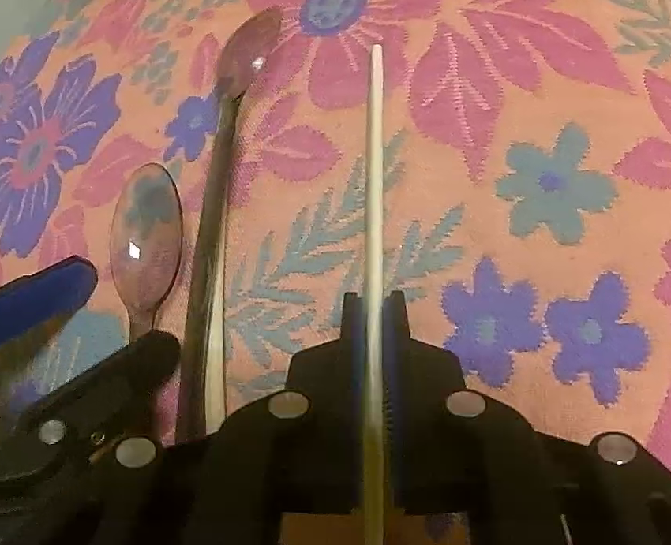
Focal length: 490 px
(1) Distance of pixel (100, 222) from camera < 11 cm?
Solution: No.
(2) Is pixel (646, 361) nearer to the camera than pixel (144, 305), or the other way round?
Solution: Pixel (646, 361).
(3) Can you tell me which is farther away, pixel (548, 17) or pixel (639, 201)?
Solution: Pixel (548, 17).
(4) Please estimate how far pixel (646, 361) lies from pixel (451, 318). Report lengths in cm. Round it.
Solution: About 5 cm.
